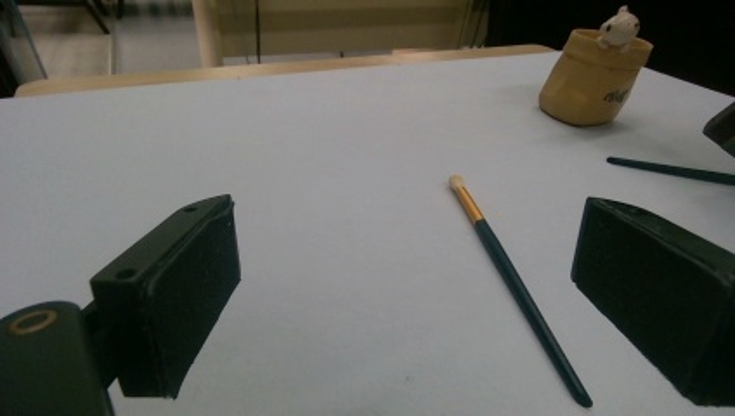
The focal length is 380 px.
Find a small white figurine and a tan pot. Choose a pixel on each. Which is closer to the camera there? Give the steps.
Small white figurine: at (619, 30), depth ≈ 31.5 cm
Tan pot: at (585, 91), depth ≈ 35.2 cm
Comparison: 31.5 < 35.2
Answer: small white figurine
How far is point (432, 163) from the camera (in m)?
0.287
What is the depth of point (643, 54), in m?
0.338
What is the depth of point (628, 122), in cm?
39.4
